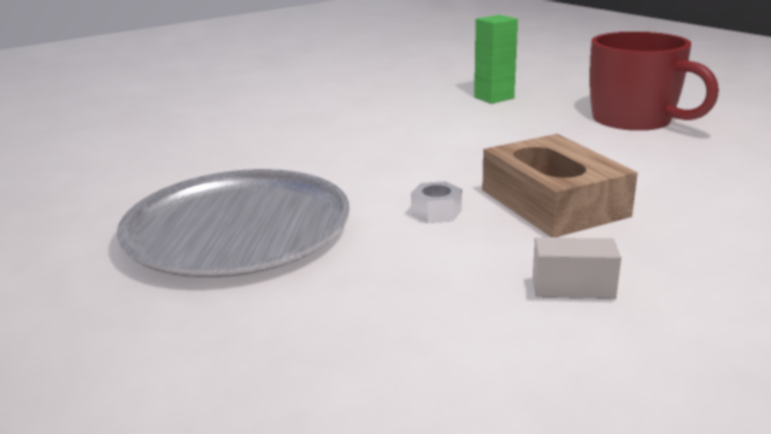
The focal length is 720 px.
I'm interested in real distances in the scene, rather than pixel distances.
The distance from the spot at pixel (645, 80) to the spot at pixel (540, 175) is 208 millimetres.
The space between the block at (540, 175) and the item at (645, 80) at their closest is 120 millimetres.
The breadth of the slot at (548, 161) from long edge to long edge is 33 millimetres.
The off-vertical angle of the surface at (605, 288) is 0 degrees.
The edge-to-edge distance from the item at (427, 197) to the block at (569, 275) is 88 millimetres.
